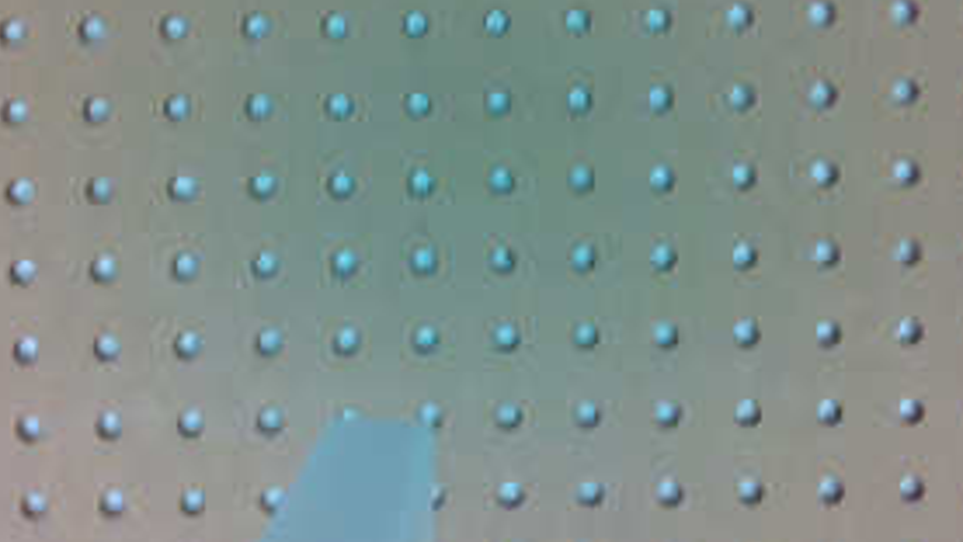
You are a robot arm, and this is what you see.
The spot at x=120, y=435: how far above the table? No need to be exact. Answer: It's 0 centimeters up.
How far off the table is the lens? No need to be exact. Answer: The camera is at 34 centimeters.
